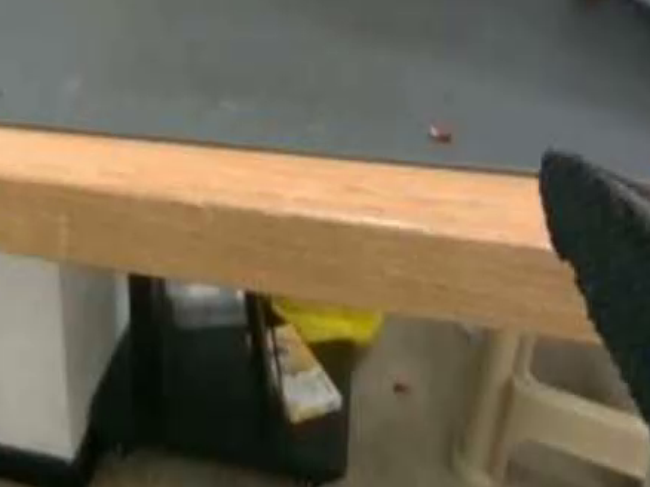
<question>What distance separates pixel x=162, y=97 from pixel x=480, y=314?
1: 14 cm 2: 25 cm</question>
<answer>1</answer>
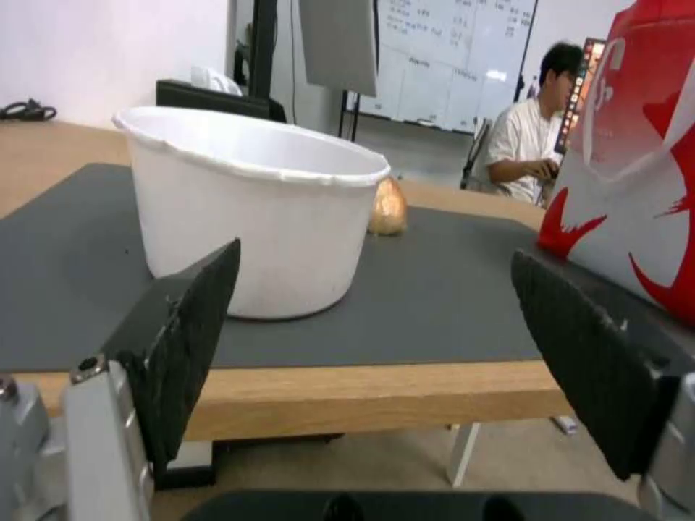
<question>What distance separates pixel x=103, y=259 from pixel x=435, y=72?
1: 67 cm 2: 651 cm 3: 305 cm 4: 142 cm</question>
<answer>3</answer>
